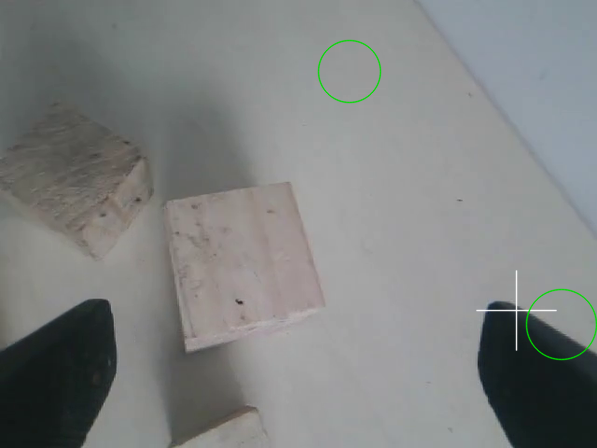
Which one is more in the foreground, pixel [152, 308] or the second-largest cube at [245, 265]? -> the second-largest cube at [245, 265]
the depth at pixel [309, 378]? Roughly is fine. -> 9 inches
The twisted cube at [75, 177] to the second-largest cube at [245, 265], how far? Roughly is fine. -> 3 inches
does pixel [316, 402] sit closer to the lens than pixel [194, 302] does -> no
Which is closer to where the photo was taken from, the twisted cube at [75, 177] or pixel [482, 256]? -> the twisted cube at [75, 177]
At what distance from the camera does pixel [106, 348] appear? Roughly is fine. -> 4 inches
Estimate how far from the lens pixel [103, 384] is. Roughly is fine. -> 4 inches
